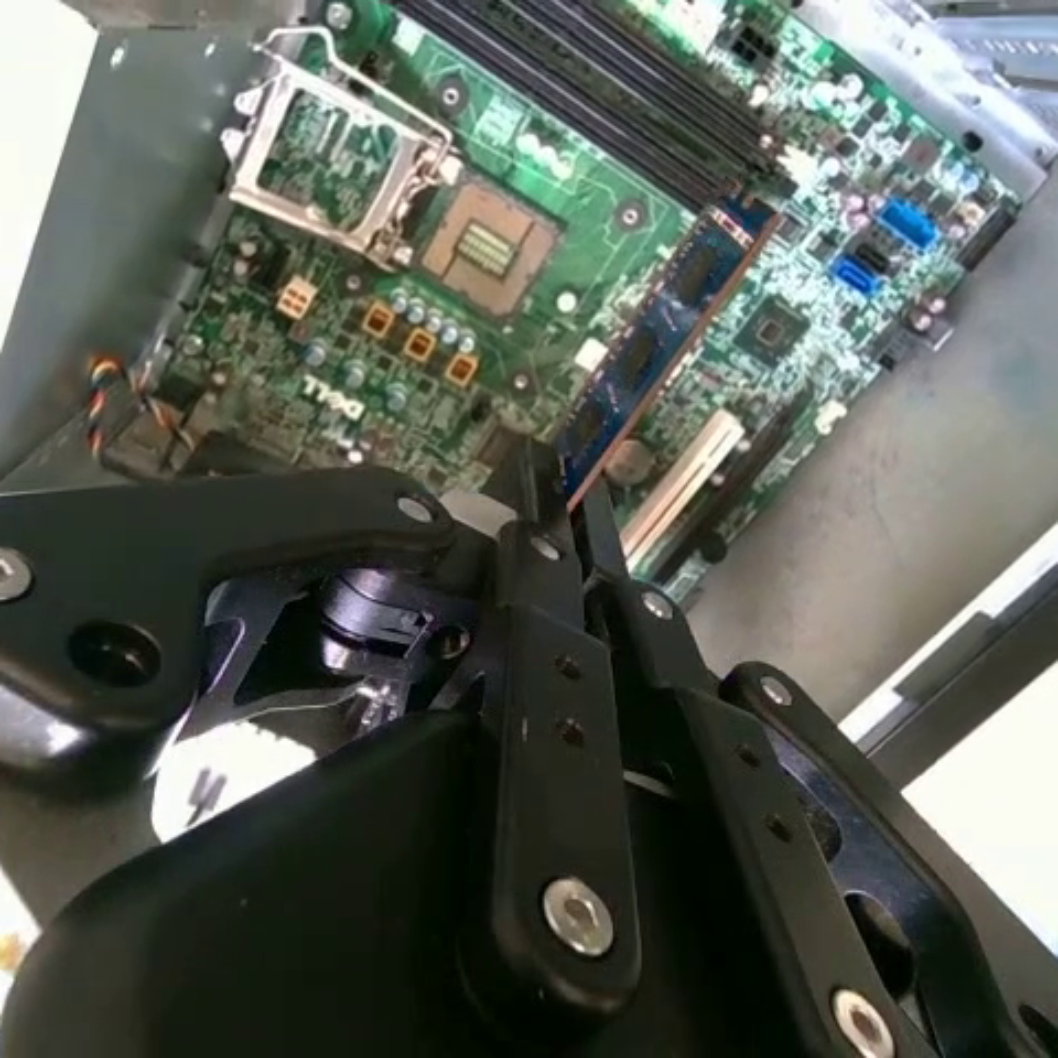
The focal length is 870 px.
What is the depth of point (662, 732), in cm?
9.7
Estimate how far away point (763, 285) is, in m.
0.330
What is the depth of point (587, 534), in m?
0.138
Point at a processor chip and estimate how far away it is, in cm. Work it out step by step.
Location: (492, 243)
Edges: (441, 220), (534, 274)
Apparent size = sqrt((534 - 441)^2 + (274 - 220)^2) = 108 px
Real size ≈ 3.9 cm
Distance from the camera = focal length * real size / apparent size = 870 * 3.9 / 108 = 31.4 cm
